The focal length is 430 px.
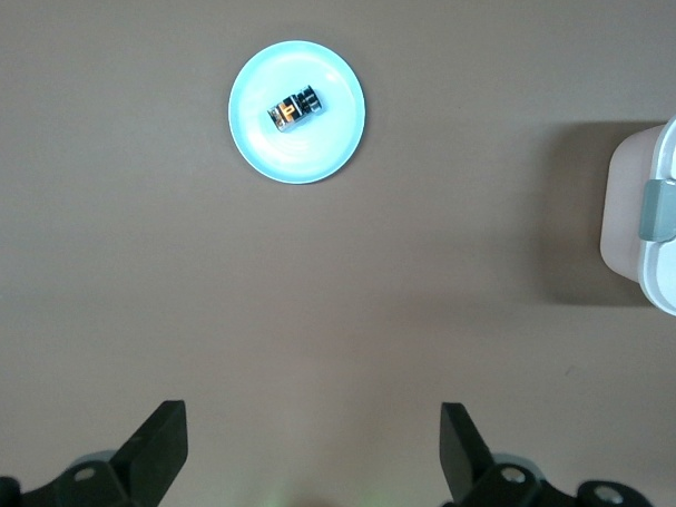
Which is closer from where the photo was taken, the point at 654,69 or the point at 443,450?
the point at 443,450

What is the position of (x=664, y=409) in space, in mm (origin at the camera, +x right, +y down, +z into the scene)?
(497, 238, 643)

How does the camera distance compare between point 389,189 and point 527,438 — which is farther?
point 527,438

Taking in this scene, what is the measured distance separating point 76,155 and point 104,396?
37.5cm

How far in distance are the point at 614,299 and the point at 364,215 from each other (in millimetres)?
384

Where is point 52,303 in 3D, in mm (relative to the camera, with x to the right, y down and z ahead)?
(-440, 78, 663)

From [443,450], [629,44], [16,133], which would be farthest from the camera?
[16,133]

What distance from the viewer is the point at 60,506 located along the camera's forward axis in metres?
0.094

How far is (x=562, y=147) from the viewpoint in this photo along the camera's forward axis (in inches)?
23.30

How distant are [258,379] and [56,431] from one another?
35.4 centimetres

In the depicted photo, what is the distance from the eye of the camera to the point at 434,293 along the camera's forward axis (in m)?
0.633

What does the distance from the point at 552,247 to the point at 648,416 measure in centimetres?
30.9

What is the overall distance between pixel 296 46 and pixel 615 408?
70.6cm

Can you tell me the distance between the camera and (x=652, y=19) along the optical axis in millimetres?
561

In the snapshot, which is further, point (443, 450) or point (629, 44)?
point (629, 44)

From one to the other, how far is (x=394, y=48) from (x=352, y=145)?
5.51 inches

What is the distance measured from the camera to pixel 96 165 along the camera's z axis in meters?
0.626

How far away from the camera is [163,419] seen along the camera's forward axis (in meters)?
0.132

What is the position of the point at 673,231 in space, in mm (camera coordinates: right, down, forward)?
(353, -23, 449)

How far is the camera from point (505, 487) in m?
0.099

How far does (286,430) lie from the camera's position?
2.226ft

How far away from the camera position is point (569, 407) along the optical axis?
0.651 meters

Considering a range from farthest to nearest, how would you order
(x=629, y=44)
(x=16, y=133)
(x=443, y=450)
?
1. (x=16, y=133)
2. (x=629, y=44)
3. (x=443, y=450)
